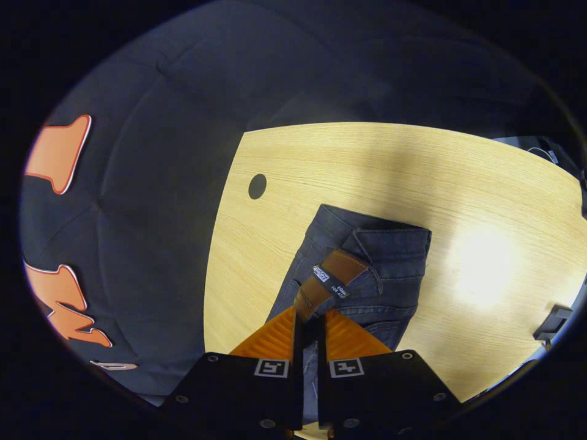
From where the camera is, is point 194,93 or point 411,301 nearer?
point 411,301

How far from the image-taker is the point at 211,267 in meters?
0.479

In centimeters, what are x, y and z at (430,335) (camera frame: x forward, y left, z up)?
(15.0, -15.8, -15.3)

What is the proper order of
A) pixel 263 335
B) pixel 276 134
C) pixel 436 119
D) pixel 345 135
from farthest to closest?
pixel 436 119 > pixel 276 134 > pixel 345 135 > pixel 263 335

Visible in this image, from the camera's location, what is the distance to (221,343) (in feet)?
1.464

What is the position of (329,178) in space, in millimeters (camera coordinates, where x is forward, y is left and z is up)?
(281, -53, 70)

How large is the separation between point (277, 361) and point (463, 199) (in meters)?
0.236

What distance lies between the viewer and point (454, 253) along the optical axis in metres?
0.157

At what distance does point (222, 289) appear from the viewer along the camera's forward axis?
0.434m

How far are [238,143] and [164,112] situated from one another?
22.9 cm

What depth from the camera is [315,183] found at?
296 mm

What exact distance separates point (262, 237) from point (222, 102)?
1.227 feet

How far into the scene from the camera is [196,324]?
511 millimetres

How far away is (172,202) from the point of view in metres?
0.374

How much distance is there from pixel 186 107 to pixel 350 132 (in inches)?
13.62

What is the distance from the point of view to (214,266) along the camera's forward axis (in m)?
0.465

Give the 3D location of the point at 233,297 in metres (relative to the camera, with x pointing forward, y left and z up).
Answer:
(0.400, 0.138, -0.196)

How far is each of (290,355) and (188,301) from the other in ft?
1.753

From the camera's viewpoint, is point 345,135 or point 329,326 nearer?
point 329,326

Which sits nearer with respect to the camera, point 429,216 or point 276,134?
point 429,216

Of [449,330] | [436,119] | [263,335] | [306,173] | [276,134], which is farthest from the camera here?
[436,119]

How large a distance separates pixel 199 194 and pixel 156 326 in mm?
462

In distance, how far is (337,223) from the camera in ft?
0.835
